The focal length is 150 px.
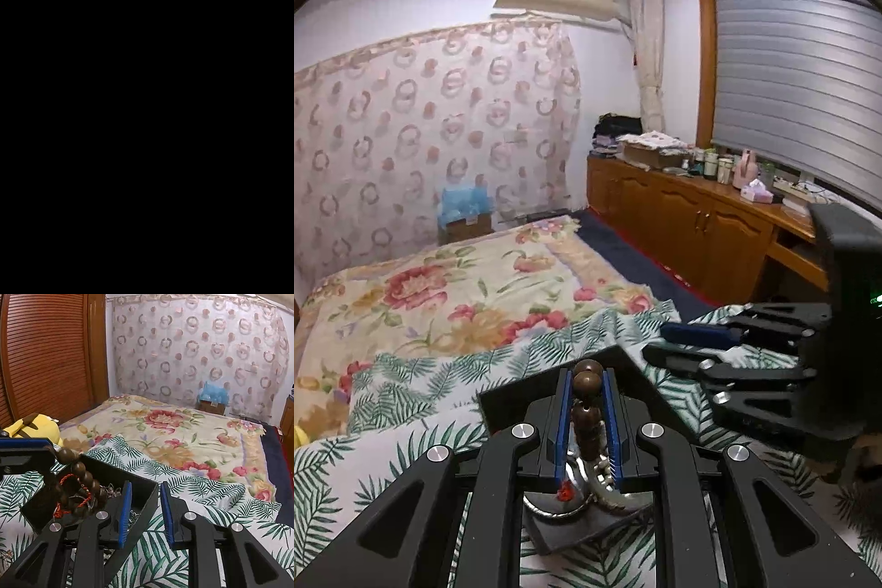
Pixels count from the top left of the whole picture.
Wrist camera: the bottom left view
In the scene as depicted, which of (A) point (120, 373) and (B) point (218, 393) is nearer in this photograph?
(B) point (218, 393)

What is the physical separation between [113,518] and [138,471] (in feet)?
1.854

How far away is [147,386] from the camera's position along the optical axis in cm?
204.9

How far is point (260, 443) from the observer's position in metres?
0.835

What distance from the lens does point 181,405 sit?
6.506ft

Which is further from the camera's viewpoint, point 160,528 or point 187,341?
point 187,341

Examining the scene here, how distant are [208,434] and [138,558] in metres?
0.906

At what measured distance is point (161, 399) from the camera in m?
2.057

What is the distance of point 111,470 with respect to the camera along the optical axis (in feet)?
0.641

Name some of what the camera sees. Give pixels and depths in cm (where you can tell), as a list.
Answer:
- palm-leaf print cloth [197,489]: 53.1 cm
- black rectangular jewelry box [147,492]

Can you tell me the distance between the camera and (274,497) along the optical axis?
0.471m

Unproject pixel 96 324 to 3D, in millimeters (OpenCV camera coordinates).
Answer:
(-643, -1511, 1497)

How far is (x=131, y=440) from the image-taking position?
2.786ft

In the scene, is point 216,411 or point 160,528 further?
point 216,411

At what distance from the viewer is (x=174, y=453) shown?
75.1cm

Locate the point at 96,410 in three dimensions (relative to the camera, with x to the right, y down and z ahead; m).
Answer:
(-0.403, -0.246, 1.163)

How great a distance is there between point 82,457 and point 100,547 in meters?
0.173

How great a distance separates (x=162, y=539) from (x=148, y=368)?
6.728ft
